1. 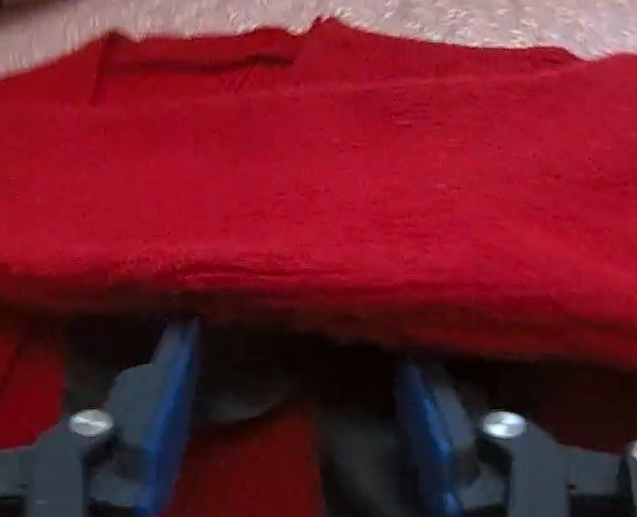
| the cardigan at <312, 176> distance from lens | 15.2cm. |
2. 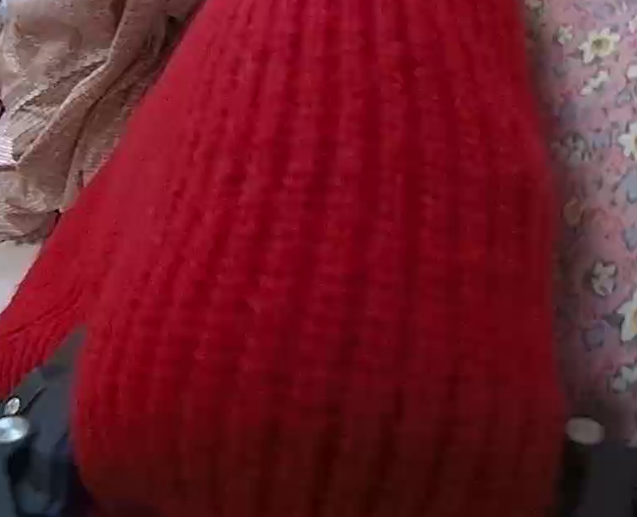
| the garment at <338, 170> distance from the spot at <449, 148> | 1.9cm. |
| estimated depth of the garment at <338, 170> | 7.3cm. |
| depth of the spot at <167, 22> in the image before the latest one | 31.6cm. |
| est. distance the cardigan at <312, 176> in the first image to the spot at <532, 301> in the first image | 7.8cm. |
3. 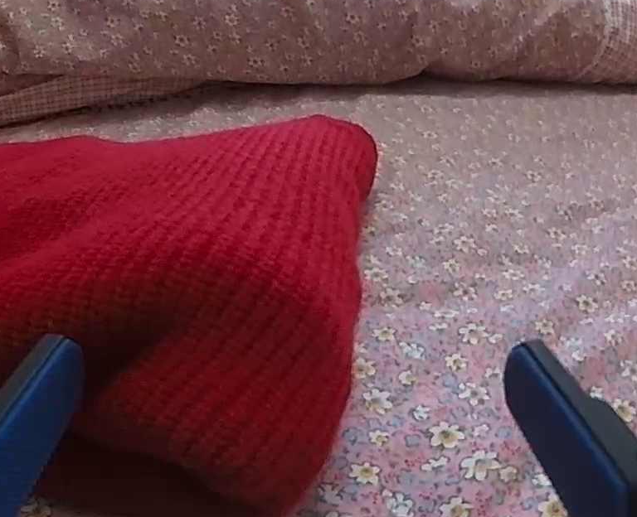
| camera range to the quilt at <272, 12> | 41.4cm. |
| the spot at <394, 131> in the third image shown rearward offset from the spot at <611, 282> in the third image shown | 16.6cm. |
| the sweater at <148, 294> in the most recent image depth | 11.9cm. |
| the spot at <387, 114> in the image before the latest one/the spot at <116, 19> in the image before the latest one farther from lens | The spot at <116, 19> in the image before the latest one. |
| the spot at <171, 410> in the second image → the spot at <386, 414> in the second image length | 2.8cm. |
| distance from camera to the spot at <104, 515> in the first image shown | 6.8cm. |
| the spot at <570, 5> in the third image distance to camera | 43.8cm. |
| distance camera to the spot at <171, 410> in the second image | 6.3cm. |
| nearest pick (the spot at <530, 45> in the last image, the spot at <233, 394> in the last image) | The spot at <233, 394> in the last image. |
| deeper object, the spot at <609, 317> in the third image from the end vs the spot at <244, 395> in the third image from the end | The spot at <244, 395> in the third image from the end. |
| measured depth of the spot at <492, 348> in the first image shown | 10.4cm. |
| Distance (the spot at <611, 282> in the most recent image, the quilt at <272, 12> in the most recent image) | 35.4cm. |
